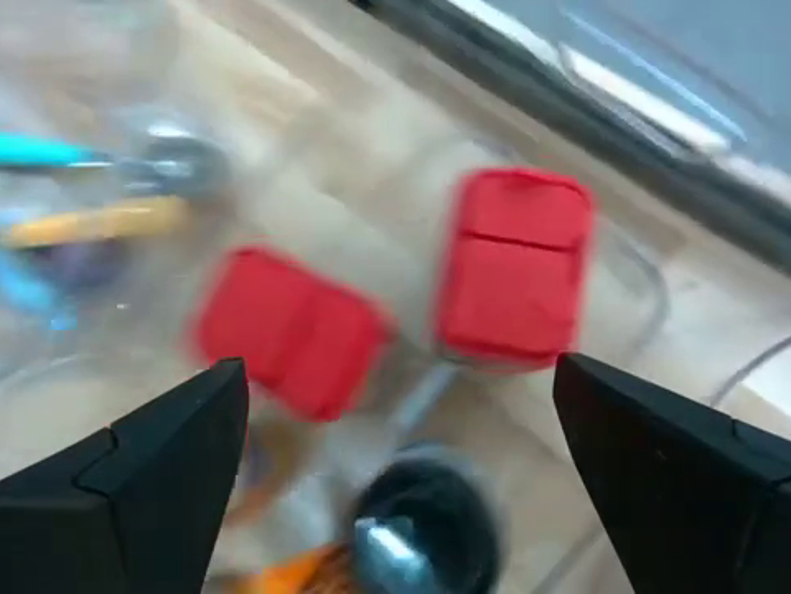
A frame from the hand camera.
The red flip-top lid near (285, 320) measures 42 millimeters across.
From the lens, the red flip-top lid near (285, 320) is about 183 millimeters away.
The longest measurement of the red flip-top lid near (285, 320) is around 61 millimeters.
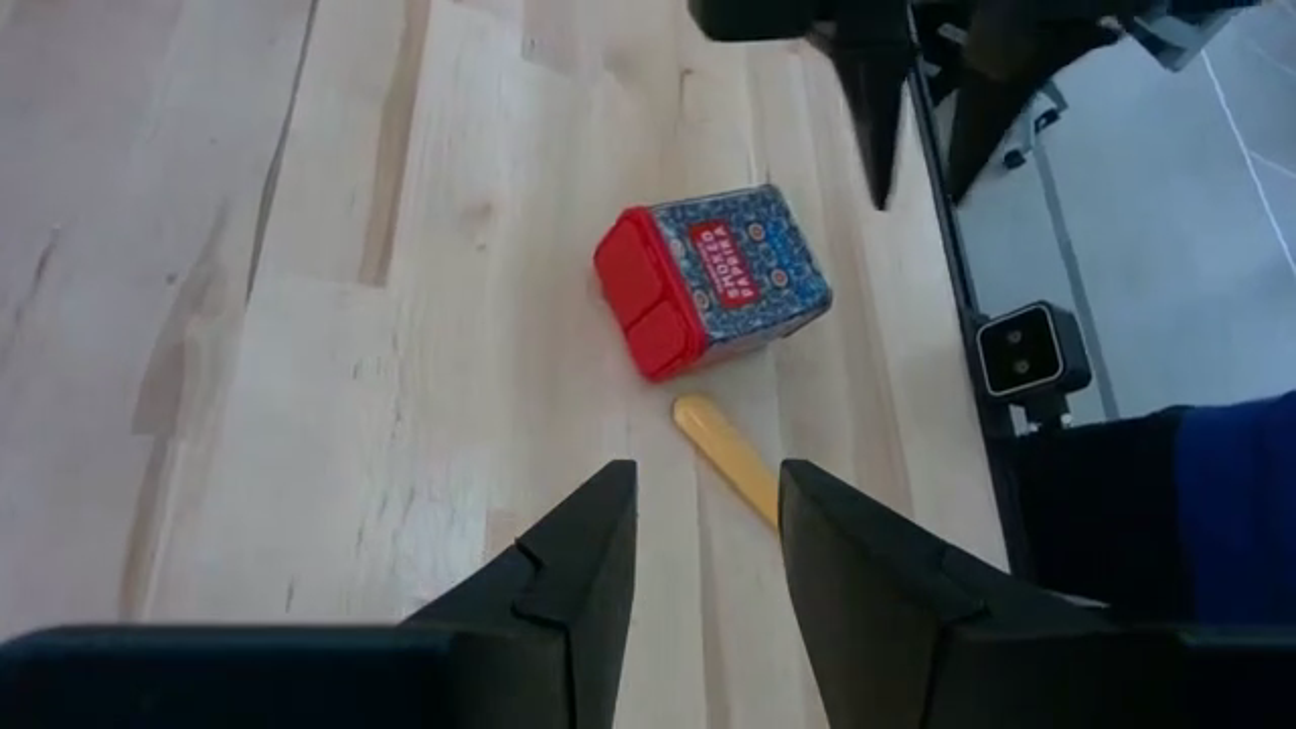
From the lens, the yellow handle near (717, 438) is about 284 millimeters away.
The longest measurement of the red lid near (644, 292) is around 64 millimeters.
